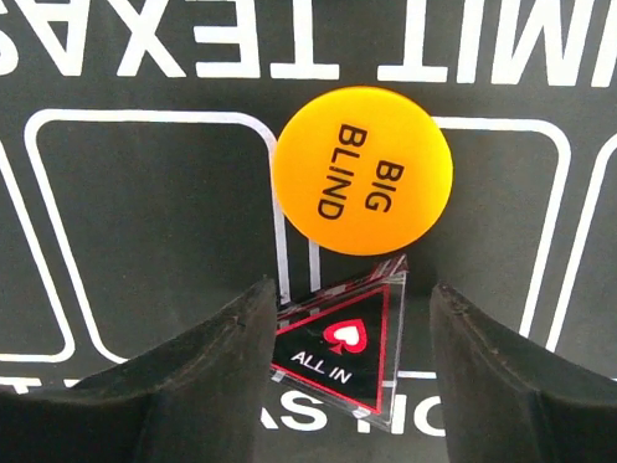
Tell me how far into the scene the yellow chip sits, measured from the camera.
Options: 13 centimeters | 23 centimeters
13 centimeters
